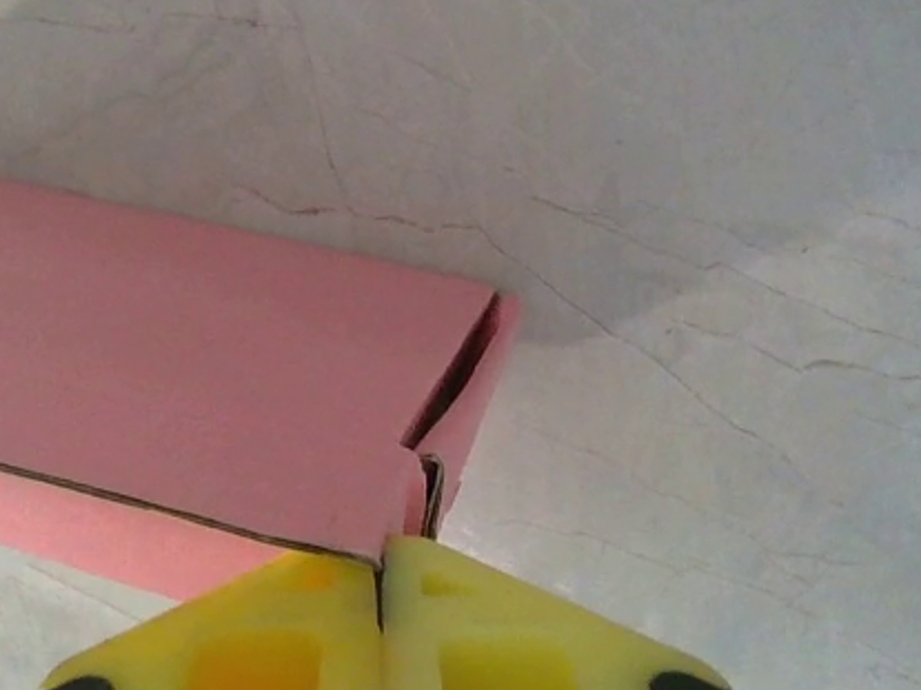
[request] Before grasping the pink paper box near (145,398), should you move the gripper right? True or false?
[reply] false
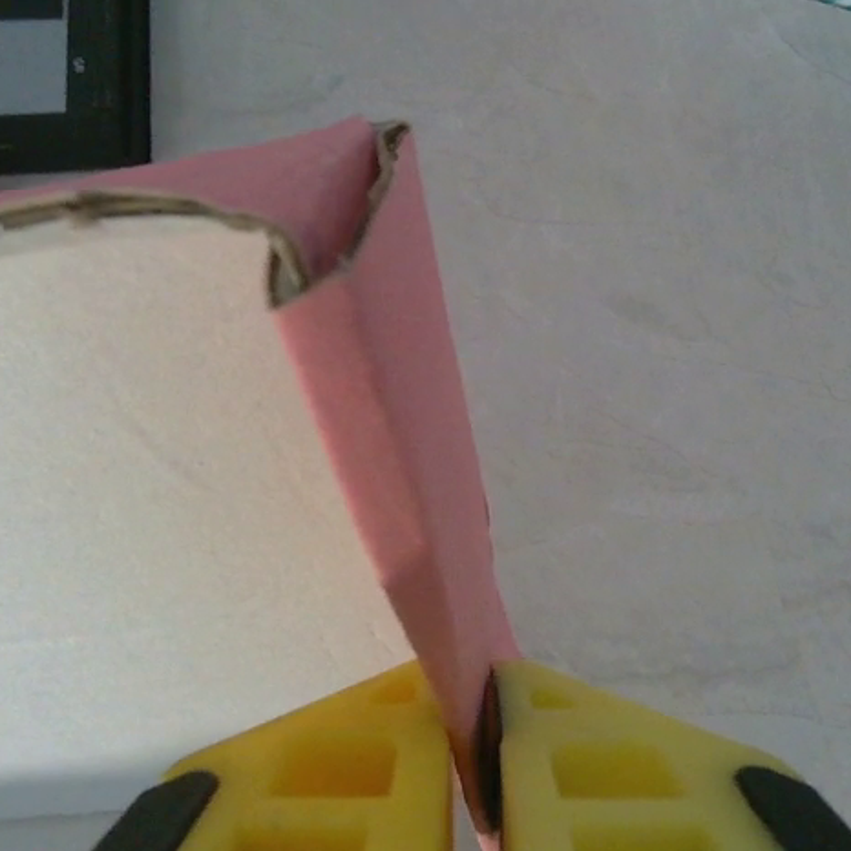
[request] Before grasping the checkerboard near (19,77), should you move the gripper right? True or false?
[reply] false
